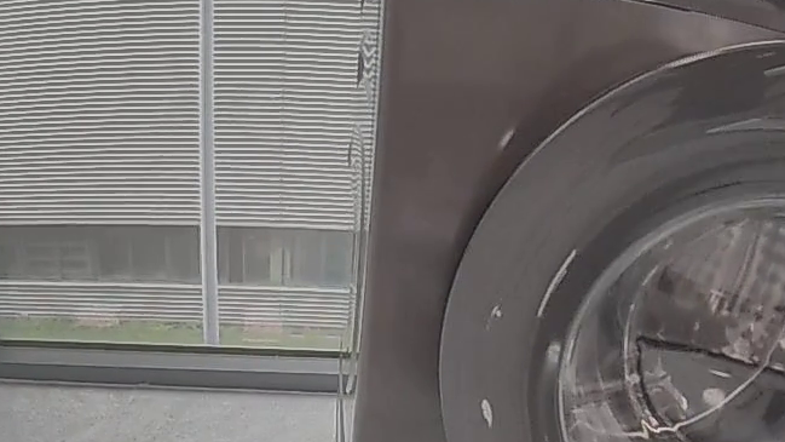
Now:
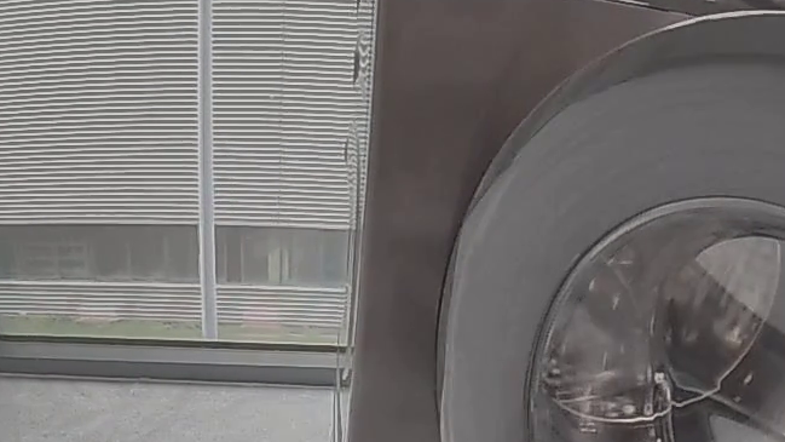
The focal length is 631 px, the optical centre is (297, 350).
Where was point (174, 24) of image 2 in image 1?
[177, 25]
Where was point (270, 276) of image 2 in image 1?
[272, 277]
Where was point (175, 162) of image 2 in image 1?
[177, 163]
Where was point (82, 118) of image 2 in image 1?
[83, 119]
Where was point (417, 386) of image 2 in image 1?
[425, 399]
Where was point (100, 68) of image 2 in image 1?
[101, 69]
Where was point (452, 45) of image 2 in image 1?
[463, 44]
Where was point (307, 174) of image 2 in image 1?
[309, 175]
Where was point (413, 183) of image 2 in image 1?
[421, 189]
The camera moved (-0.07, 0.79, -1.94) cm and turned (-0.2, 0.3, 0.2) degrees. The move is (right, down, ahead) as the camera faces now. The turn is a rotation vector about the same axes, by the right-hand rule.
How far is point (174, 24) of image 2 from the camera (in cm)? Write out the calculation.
Same point in image 1: (177, 25)
Lens distortion: too large to triangulate
Estimated depth ≈ 108.4 cm
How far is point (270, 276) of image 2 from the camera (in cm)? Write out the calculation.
Same point in image 1: (272, 277)
Lens distortion: small
With the camera's turn undone = (272, 277) rotated by (0.2, -0.3, -0.2) degrees = (268, 275)
Parallax in x = 268 - 270 = -2 px, too small to triangulate
Estimated depth ≈ 130.0 cm
